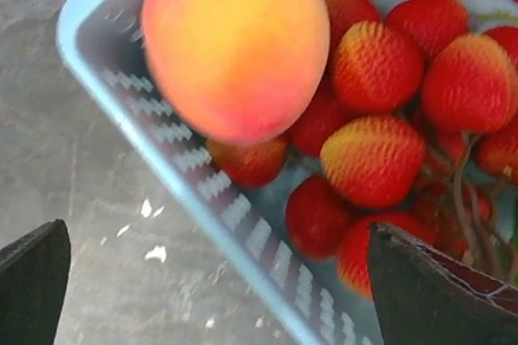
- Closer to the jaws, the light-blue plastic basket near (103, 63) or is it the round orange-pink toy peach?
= round orange-pink toy peach
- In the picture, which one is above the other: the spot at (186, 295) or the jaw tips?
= the jaw tips
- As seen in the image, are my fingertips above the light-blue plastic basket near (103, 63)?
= no
